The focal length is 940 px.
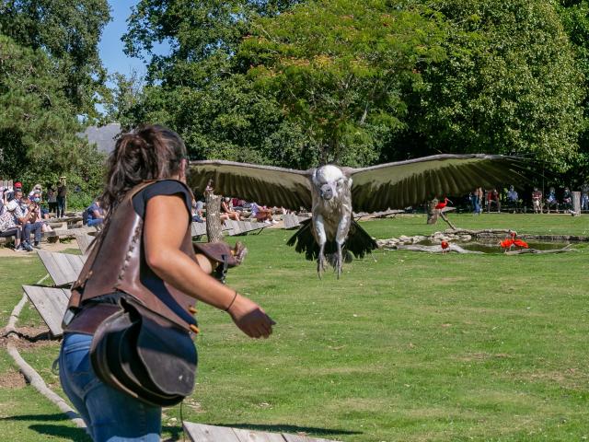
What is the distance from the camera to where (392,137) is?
52.8 meters

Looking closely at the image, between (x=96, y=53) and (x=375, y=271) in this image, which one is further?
(x=96, y=53)

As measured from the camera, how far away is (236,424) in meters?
7.24

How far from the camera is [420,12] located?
116 ft

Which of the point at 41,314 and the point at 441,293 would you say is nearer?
the point at 41,314

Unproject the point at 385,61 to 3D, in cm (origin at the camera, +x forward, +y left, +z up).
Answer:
(3138, -303, 535)

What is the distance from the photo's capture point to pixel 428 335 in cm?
1148

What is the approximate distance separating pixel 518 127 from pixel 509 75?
8.92ft

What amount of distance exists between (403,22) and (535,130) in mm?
17867

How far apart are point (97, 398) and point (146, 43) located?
4231 centimetres

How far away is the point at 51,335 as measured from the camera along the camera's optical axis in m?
10.7

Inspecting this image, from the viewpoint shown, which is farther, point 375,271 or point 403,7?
point 403,7

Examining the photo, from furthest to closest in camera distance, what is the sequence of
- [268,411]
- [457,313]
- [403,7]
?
[403,7] → [457,313] → [268,411]

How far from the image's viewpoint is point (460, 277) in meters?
18.2

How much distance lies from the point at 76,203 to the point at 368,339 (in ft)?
129

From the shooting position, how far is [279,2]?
41719 mm

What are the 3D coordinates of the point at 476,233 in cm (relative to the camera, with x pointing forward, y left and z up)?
(2712, -526, -36)

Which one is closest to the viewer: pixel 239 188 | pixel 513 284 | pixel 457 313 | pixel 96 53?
pixel 239 188

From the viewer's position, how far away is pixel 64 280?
472 inches

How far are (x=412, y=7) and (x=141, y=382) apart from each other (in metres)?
33.6

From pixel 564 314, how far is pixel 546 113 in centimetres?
3495

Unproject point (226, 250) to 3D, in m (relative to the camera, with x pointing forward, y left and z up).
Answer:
(4.14, 0.30, -0.13)

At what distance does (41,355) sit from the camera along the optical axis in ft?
32.4
